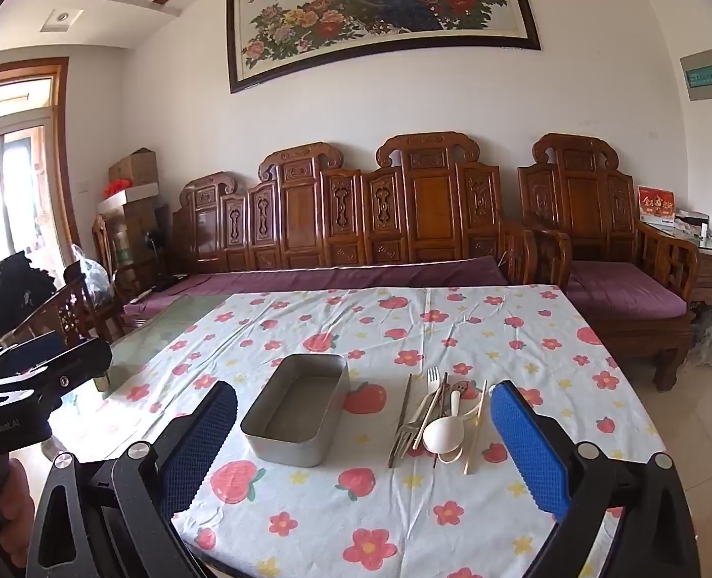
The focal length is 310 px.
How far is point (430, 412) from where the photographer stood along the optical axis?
0.428 m

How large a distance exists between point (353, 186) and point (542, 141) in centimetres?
101.7

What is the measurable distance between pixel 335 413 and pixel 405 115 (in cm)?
148.0

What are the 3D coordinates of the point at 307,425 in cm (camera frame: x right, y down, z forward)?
(-7.7, 21.3, 45.2)

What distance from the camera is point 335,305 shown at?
87.3 cm

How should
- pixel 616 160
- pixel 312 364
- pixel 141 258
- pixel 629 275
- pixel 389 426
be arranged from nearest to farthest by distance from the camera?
pixel 389 426
pixel 312 364
pixel 629 275
pixel 616 160
pixel 141 258

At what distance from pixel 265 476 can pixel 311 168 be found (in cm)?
154.2

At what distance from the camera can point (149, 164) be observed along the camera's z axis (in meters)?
1.844

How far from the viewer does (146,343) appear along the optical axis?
2.593 ft

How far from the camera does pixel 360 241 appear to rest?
5.202ft

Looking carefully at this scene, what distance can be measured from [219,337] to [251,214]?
1.168 meters

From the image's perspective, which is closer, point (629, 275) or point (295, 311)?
point (295, 311)

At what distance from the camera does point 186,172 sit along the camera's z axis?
185.5 centimetres

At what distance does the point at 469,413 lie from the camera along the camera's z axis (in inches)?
16.68

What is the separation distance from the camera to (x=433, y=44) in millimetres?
1203

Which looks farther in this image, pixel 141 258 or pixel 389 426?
pixel 141 258

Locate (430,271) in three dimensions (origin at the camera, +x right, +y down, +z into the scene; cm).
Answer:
(32.5, -7.8, 134.4)

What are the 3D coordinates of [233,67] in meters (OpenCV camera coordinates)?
(-0.779, -1.403, 1.494)

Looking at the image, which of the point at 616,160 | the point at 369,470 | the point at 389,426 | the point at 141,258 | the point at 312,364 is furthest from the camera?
the point at 141,258

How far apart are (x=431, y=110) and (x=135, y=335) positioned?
162.6 cm

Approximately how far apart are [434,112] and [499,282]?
917 mm

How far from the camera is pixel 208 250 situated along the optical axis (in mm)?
1888

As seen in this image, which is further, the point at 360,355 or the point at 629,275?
the point at 629,275
